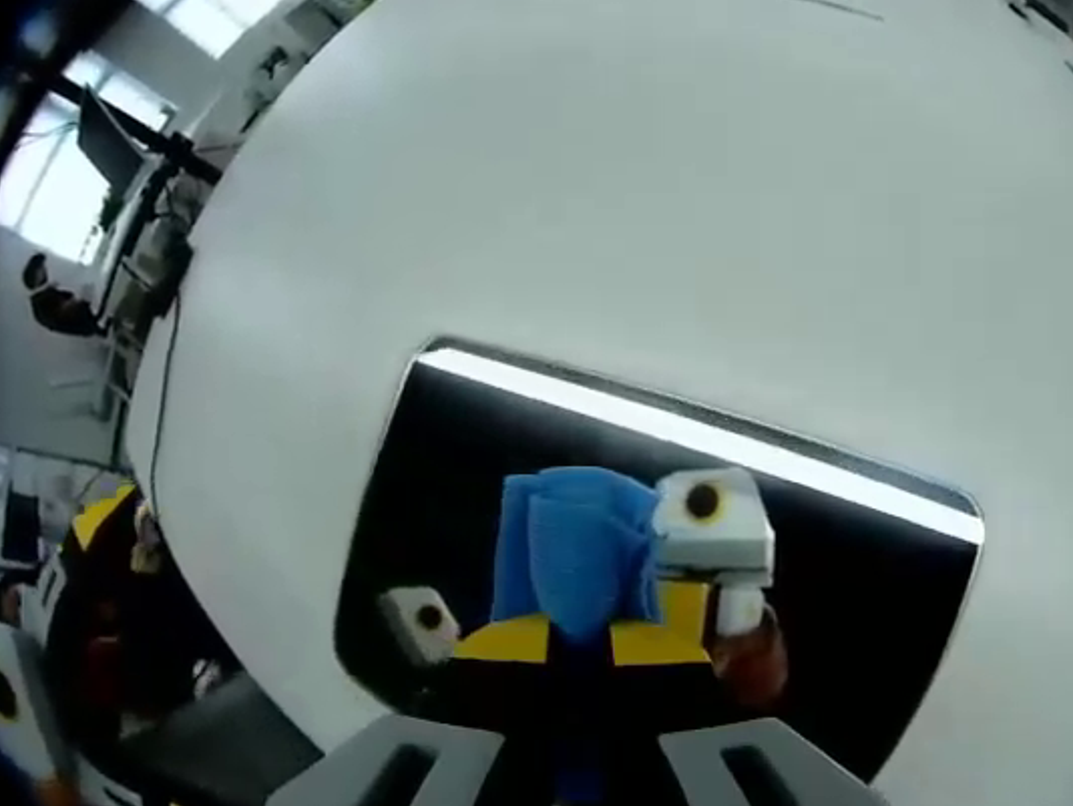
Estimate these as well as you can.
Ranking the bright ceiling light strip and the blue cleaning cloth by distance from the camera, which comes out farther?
bright ceiling light strip

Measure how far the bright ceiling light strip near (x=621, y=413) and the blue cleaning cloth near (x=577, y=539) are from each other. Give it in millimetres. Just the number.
49

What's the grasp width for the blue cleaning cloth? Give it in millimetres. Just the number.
42

